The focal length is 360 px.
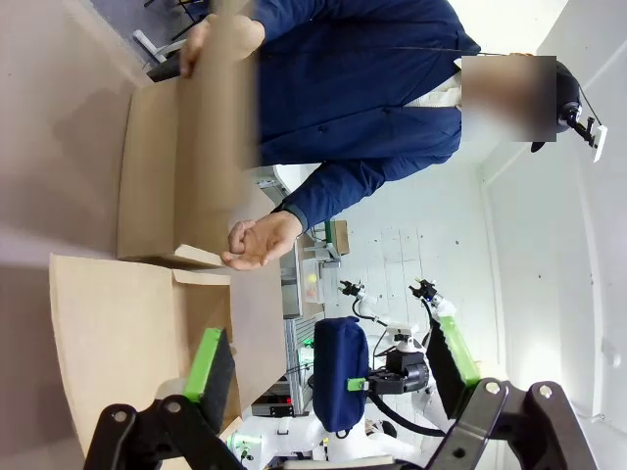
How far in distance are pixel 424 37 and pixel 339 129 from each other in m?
0.270

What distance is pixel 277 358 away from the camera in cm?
106.0

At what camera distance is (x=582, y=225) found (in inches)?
75.52

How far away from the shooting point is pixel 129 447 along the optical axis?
80 millimetres

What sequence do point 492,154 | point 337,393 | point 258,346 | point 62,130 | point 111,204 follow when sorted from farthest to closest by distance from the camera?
1. point 492,154
2. point 258,346
3. point 337,393
4. point 111,204
5. point 62,130

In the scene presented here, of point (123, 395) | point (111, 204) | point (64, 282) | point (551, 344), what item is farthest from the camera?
point (551, 344)

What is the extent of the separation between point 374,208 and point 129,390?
3.643 m

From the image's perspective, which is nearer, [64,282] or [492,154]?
[64,282]

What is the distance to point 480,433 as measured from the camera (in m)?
0.074

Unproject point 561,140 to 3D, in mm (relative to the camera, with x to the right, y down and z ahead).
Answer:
(1795, -721, 2055)

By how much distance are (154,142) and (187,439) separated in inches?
15.74

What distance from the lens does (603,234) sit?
168.2cm

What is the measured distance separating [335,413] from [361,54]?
69.4 cm

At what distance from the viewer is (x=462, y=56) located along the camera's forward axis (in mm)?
604

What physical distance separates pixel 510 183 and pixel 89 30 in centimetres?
339.3

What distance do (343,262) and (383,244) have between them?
1.522 ft

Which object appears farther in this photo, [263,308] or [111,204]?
[263,308]

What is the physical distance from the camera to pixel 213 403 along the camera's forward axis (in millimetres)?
105

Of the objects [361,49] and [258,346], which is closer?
[361,49]

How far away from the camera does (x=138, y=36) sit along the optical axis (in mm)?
1395

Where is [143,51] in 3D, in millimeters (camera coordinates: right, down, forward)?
(-864, -961, 1484)

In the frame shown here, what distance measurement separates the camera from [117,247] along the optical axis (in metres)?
0.390

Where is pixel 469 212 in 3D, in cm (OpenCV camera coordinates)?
(168.6, -29.5, 357.7)
